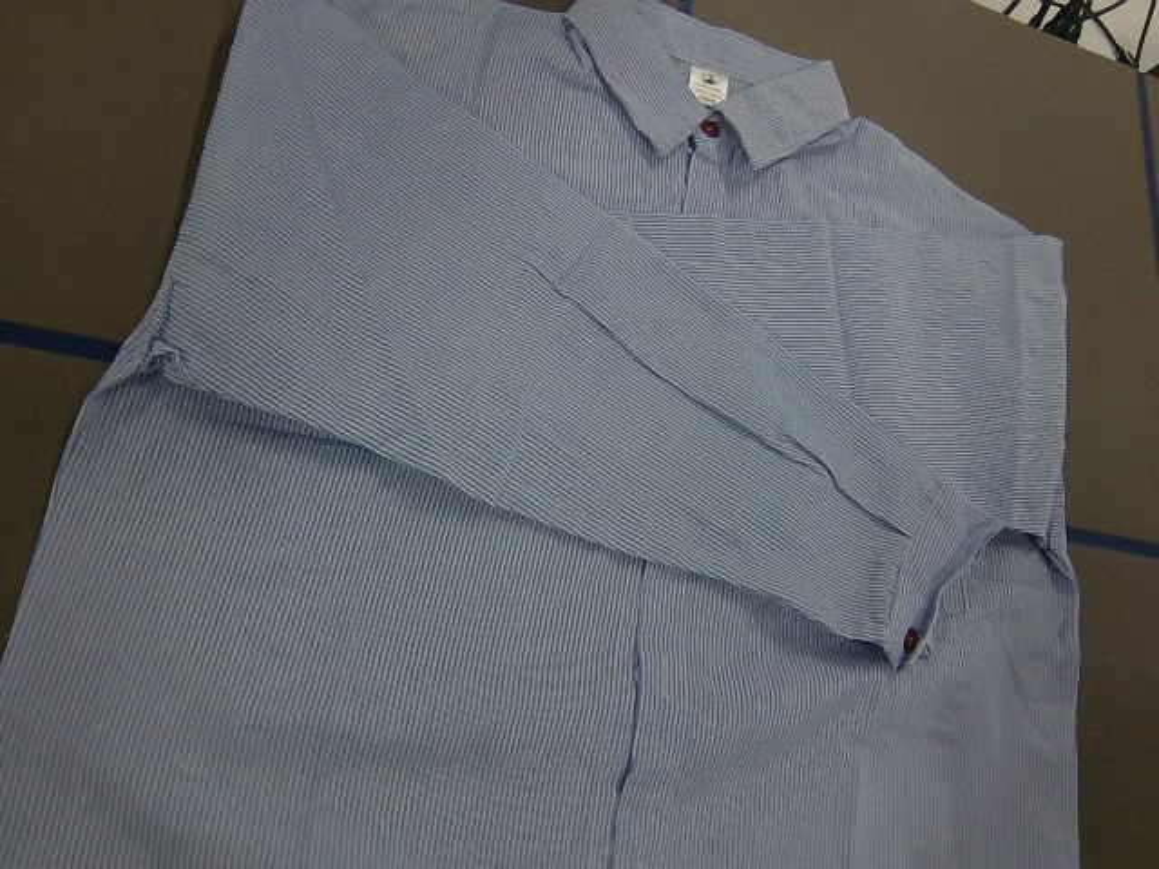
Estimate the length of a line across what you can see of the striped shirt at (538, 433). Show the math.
True span ≈ 54.5 cm
Opposite edges: (72, 432), (1062, 435)
Span in pixels = √((1062 - 72)² + (435 - 432)²) = 990 px
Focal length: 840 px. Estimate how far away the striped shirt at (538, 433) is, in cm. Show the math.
Distance = focal length × true span / span in pixels = 840 × 54.5 / 990 = 46.2 cm
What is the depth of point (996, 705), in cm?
47.4
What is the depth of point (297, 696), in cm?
36.0
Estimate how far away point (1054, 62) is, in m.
0.647
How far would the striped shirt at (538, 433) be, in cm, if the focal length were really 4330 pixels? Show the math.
Distance = focal length × true span / span in pixels = 4330 × 54.5 / 990 = 238.4 cm
